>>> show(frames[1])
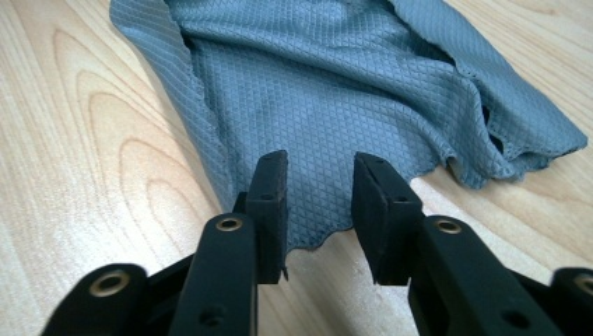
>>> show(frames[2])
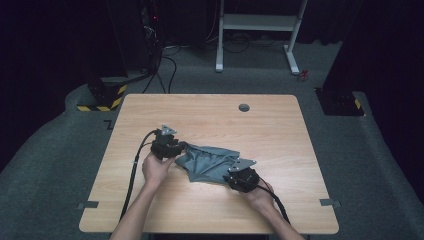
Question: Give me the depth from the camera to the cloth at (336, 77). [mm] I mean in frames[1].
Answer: Approx. 126 millimetres

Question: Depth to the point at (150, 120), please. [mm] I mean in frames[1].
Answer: Approx. 125 millimetres

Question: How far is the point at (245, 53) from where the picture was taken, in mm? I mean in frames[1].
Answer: Approx. 136 millimetres

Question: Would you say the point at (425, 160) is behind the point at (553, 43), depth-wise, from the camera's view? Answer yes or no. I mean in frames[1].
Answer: No

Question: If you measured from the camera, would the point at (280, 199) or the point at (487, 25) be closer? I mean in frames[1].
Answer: The point at (280, 199)

